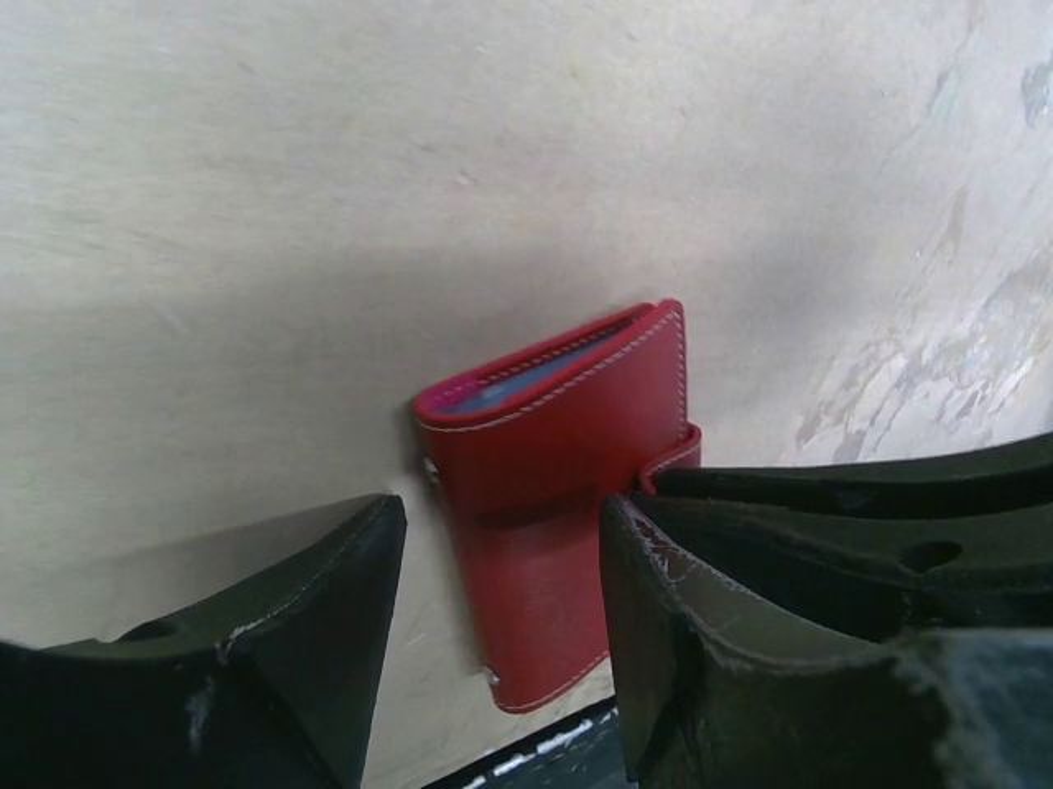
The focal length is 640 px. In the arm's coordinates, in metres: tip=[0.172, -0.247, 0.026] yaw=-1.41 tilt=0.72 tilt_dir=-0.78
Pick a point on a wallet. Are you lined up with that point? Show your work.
Wallet: at (568, 423)
Where the gripper would land, going straight down: (499, 507)
Offset right in the image ≈ 0.017 m
Offset up in the image ≈ 0.018 m
Image right, in the arm's axes = (cos(yaw), sin(yaw)) = (cos(-1.41), sin(-1.41)) = (0.160, -0.987)
Image up, in the arm's axes = (-sin(yaw), cos(yaw)) = (0.987, 0.160)
Move = offset right * image right + offset up * image up = 0.017 * (0.160, -0.987) + 0.018 * (0.987, 0.160) = (0.020, -0.014) m
Target = tip + move = (0.172, -0.247) + (0.020, -0.014) = (0.192, -0.261) m
Length of the move = sqrt(0.020^2 + (-0.014)^2) = 0.024 m
Lined up (within 0.02 m)? 0.024 >= 0.02, so no
